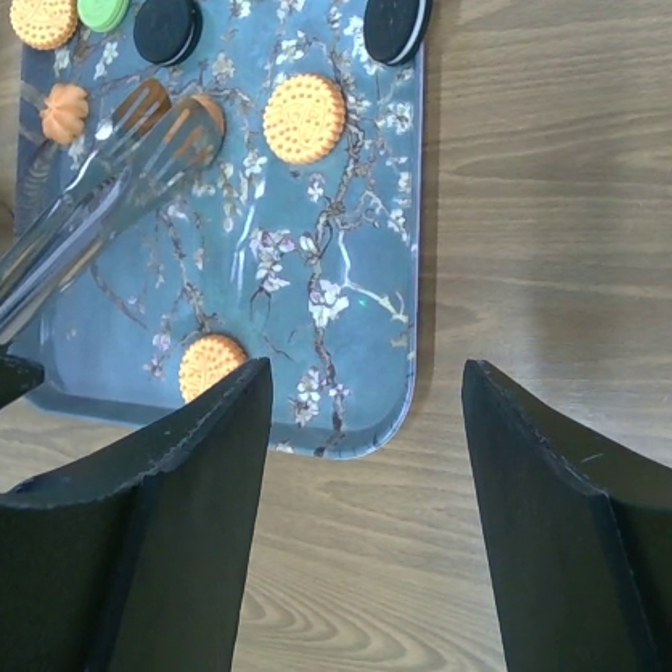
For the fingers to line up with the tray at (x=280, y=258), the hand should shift 4.7 cm left.
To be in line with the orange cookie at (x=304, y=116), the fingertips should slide 3.2 cm left.
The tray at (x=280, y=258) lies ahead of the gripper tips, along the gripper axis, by 15.5 cm.
